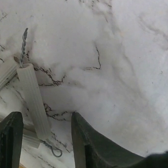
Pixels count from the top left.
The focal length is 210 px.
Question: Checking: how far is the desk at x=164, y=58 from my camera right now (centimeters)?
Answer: 13.4 centimeters

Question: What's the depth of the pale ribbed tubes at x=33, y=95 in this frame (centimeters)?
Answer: 14.0 centimeters

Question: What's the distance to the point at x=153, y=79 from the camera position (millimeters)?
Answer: 139 millimeters

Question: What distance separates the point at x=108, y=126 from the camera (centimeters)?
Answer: 15.2 centimeters

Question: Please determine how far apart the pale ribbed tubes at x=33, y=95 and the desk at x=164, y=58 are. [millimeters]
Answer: 84 millimeters

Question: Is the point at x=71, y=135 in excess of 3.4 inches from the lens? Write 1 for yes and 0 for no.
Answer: 1

